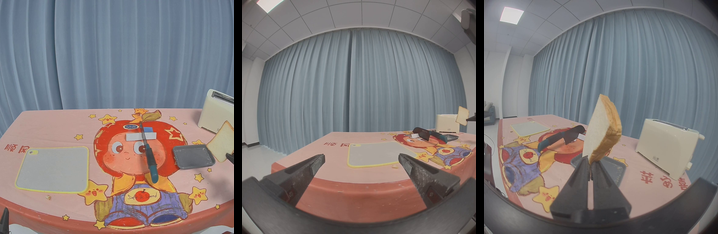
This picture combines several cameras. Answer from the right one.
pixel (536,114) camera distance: 218 cm
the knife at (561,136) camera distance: 28 cm
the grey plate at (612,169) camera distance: 22 cm
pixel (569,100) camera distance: 135 cm
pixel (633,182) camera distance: 17 cm
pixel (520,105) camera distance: 224 cm
